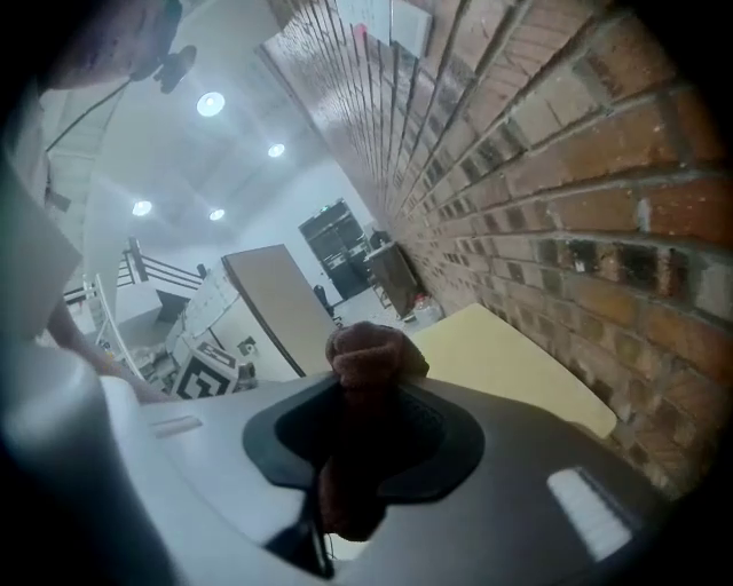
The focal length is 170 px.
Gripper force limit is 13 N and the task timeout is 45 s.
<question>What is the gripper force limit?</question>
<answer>13 N</answer>
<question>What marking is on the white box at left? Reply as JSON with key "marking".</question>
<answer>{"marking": "black and white square marker pattern"}</answer>
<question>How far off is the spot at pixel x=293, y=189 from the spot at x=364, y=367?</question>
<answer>6.15 m</answer>
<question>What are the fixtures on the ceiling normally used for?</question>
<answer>Lighting the room</answer>
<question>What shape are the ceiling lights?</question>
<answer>The ceiling lights are round.</answer>
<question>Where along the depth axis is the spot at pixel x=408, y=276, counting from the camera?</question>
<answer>2.11 m</answer>
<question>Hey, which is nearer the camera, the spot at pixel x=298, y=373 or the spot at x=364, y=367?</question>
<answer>The spot at x=364, y=367</answer>
